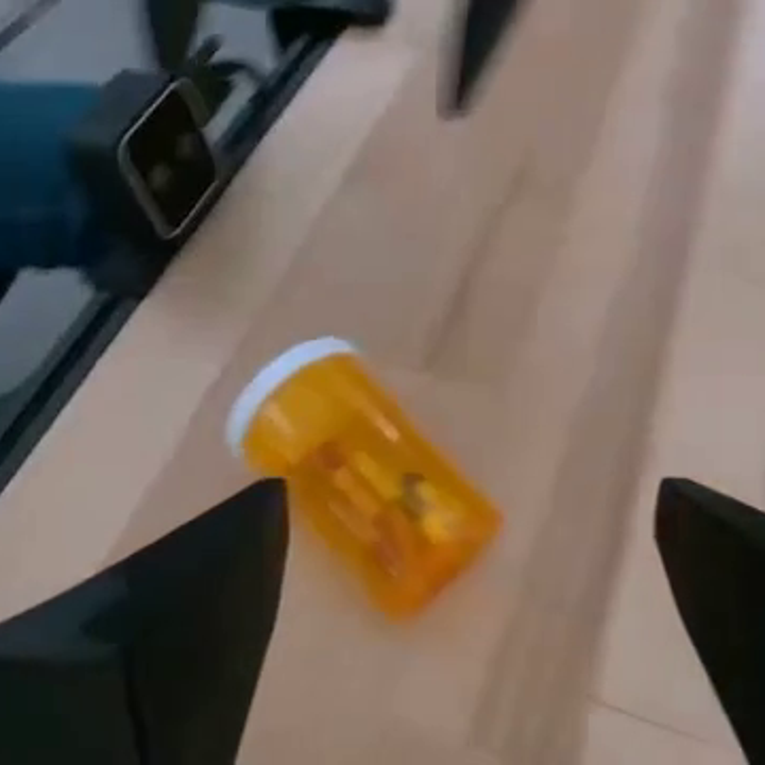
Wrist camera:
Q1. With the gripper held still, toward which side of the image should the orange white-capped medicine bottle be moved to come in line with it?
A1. right

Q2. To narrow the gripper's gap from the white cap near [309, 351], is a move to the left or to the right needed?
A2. left

